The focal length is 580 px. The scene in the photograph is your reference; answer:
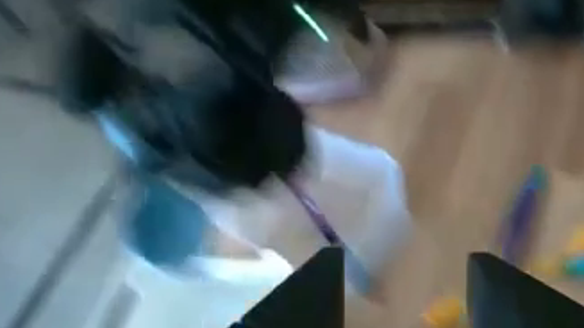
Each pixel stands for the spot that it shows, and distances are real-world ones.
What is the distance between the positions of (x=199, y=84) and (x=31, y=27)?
3.546 meters

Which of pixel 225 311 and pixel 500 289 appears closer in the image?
pixel 500 289

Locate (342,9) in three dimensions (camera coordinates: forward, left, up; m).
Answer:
(0.348, -0.031, 0.092)

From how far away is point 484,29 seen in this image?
721 millimetres

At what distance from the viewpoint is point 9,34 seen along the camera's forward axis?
11.764 feet

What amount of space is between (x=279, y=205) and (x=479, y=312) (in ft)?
1.966

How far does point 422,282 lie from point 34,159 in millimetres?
2477

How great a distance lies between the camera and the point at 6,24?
349.0 centimetres

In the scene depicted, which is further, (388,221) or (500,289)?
(388,221)

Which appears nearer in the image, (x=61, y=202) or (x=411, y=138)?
(x=411, y=138)

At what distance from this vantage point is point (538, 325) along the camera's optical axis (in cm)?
7.0

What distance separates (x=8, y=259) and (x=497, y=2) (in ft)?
7.069

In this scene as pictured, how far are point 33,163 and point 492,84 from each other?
242.3cm

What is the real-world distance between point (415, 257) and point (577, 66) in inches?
11.50

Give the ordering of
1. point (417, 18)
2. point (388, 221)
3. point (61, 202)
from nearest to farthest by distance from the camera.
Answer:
point (388, 221)
point (417, 18)
point (61, 202)

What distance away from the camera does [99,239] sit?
2167 mm

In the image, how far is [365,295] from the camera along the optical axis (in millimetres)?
565

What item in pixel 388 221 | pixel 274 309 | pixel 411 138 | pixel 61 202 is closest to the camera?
pixel 274 309

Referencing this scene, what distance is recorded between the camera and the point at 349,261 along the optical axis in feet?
1.748

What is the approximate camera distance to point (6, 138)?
2.892 m

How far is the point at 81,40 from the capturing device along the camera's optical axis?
13.03 inches

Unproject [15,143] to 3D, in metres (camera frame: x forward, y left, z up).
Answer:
(2.822, 1.278, 0.093)

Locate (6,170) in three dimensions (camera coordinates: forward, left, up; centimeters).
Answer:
(272.4, 127.4, -3.0)
